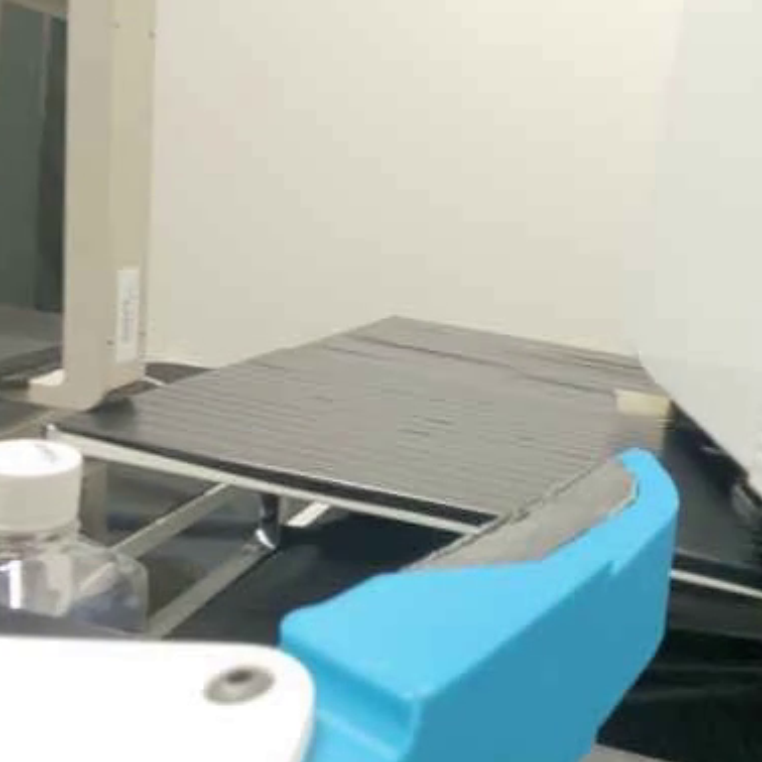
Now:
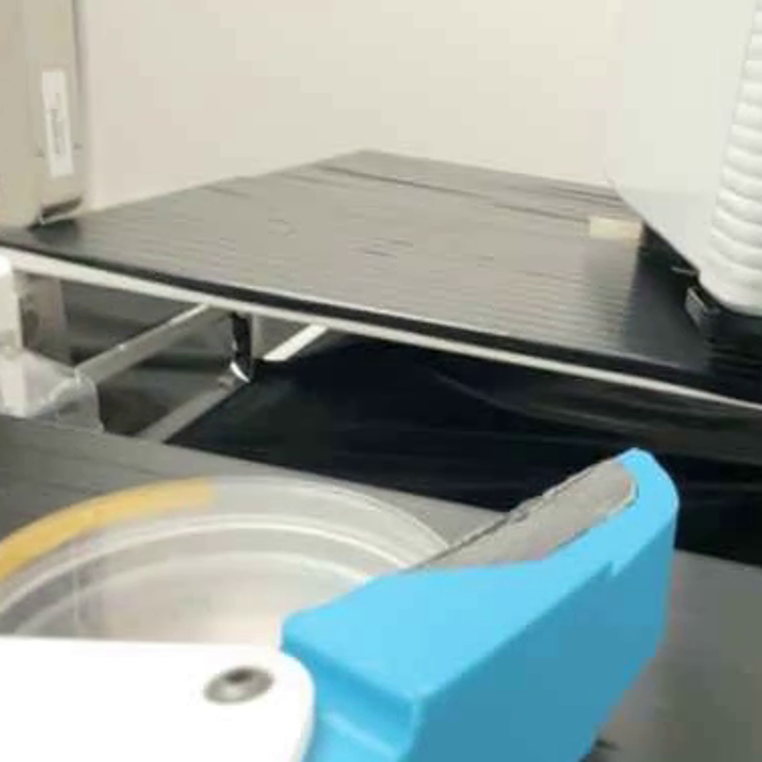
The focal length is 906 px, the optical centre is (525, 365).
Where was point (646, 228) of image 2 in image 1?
[673, 406]
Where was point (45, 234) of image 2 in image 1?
[104, 418]
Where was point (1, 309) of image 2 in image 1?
[65, 501]
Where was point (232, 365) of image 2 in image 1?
[258, 532]
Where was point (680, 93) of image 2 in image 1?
[716, 295]
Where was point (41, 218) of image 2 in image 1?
[102, 401]
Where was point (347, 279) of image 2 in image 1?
[394, 463]
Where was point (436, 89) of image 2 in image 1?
[462, 260]
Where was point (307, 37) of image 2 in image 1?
[341, 210]
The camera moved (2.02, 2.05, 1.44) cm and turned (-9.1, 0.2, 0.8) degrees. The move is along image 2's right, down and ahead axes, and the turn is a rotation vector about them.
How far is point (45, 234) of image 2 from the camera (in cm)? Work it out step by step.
Same point in image 1: (104, 418)
Lens distortion: small
Without the rotation = (104, 418) rotated by (9.1, -0.2, -0.8) degrees = (99, 280)
Parallax in x = 99 - 45 = 54 px
Pixels from centre = 99 - 525 = -426 px
Depth = (focal length × move right - pixels from centre × move ahead) / parallax = (906 × 2.02 - (-426) × 1.44) / 54 = (1830.12 - (-613.44)) / 54 = 2443.56 / 54 = 45.3 cm
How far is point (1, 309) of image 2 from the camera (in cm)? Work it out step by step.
Same point in image 1: (65, 501)
Lens distortion: small
Without the rotation = (65, 501) rotated by (9.1, -0.2, -0.8) degrees = (67, 363)
Parallax in x = 67 - 1 = 66 px
Pixels from centre = 67 - 525 = -458 px
Depth = (focal length × move right - pixels from centre × move ahead) / parallax = (906 × 2.02 - (-458) × 1.44) / 66 = (1830.12 - (-659.52)) / 66 = 2489.64 / 66 = 37.7 cm
